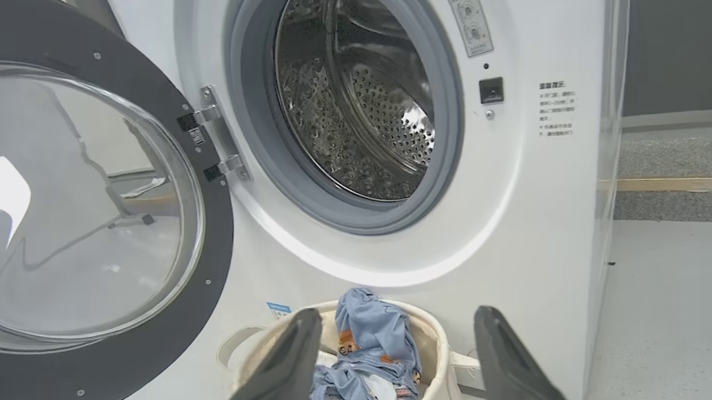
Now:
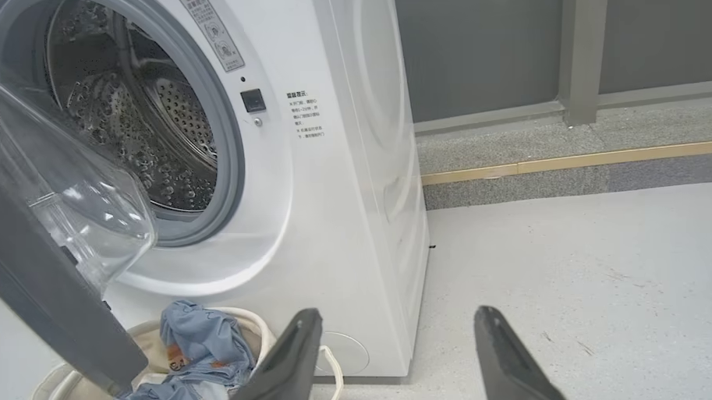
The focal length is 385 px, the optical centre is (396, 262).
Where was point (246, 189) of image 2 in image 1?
[453, 183]
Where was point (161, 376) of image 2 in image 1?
[331, 359]
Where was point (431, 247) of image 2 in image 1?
[610, 264]
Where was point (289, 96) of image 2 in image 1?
[542, 87]
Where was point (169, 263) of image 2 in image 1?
[351, 250]
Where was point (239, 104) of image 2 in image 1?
[474, 94]
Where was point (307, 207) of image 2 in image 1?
[523, 213]
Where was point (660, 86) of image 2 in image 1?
out of view
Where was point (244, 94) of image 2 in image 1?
[483, 83]
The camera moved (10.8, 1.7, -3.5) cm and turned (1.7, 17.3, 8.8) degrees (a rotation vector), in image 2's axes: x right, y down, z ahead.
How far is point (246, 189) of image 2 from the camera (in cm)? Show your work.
In image 1: (453, 183)
Lens distortion: small
Without the rotation = (453, 183) rotated by (-1.7, -17.3, -8.8) degrees = (324, 196)
Disparity in x = 324 - 246 = 78 px
Pixels from centre = 324 - 396 = -72 px
Depth = (focal length · move right - pixels from centre · move ahead) / disparity = (385 · 10.8 - (-72) · (-3.5)) / 78 = (4158 - 252) / 78 = 3906 / 78 = 50.1 cm
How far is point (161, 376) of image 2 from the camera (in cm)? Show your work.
In image 1: (331, 359)
Lens distortion: small
Without the rotation = (331, 359) rotated by (-1.7, -17.3, -8.8) degrees = (219, 401)
Disparity in x = 219 - 161 = 58 px
Pixels from centre = 219 - 396 = -177 px
Depth = (focal length · move right - pixels from centre · move ahead) / disparity = (385 · 10.8 - (-177) · (-3.5)) / 58 = (4158 - 619.5) / 58 = 3538.5 / 58 = 61.0 cm
